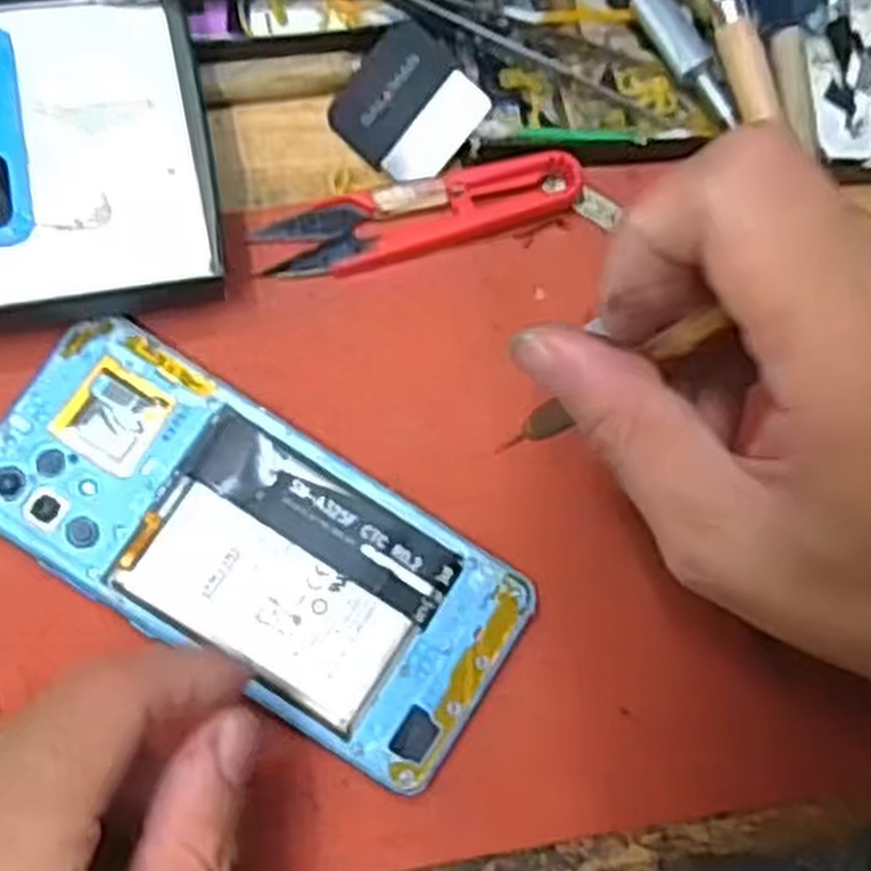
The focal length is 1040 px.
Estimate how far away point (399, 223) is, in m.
0.314
